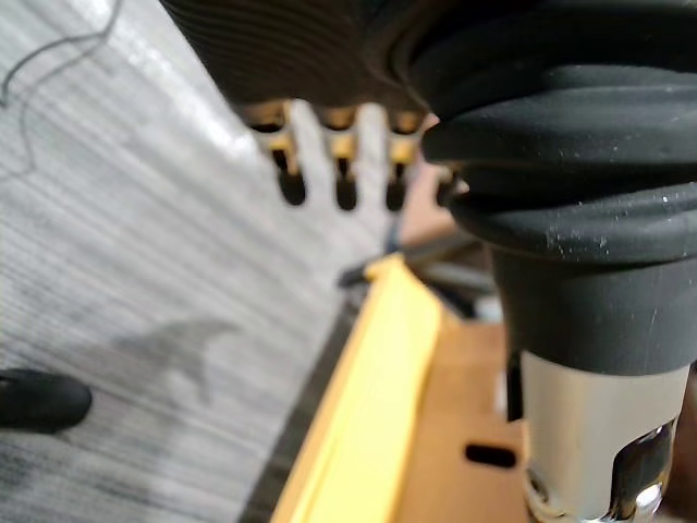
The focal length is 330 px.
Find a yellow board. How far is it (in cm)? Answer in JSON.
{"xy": [344, 479], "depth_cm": 47.0}
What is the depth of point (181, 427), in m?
0.532
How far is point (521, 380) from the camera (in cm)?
7.0
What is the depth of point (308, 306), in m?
0.736
